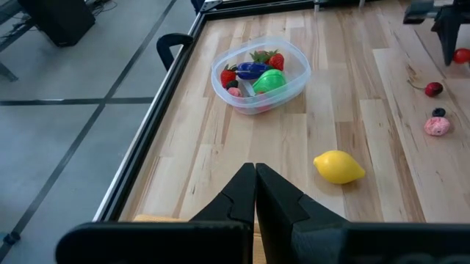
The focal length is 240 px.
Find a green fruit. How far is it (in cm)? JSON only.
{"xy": [272, 80], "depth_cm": 42.5}
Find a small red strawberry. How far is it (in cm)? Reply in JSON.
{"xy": [228, 74], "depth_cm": 49.2}
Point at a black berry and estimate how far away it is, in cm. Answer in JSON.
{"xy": [438, 112], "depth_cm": 36.4}
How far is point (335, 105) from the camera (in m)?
0.42
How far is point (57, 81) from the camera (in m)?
2.67
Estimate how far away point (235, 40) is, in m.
0.62
